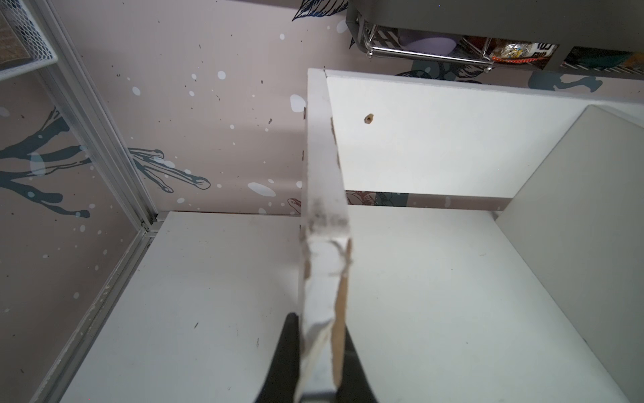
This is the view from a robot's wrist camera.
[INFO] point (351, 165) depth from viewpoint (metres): 0.167
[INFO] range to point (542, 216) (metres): 0.174
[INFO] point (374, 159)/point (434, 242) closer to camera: point (374, 159)
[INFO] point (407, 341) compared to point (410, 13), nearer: point (407, 341)
